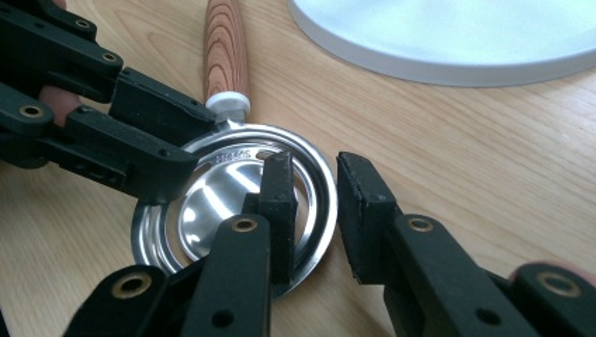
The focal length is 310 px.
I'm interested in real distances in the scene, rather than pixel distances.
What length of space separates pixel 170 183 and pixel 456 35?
144mm

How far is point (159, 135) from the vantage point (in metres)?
0.114

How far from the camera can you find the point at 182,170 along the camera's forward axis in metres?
0.089

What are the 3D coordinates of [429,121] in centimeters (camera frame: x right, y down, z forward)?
(5.8, -2.1, 13.4)

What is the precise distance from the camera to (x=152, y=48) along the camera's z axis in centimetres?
19.0

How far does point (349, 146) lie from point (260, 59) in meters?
0.077

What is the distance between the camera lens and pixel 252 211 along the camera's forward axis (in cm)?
7.9

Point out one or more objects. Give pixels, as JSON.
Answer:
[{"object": "egg separator", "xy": [232, 211]}]

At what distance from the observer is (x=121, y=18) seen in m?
0.215

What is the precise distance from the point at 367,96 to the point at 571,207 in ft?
0.291

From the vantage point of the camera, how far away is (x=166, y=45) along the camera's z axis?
0.190m

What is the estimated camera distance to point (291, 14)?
19.2 centimetres

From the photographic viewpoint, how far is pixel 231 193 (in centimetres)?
10.0

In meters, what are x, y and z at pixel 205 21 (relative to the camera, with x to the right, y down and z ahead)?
(-0.051, -0.082, 0.170)

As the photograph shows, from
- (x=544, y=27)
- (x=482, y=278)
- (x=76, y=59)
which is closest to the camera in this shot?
(x=482, y=278)

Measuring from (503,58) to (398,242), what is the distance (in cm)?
11.5

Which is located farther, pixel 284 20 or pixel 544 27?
pixel 284 20

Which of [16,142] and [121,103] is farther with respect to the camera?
[121,103]
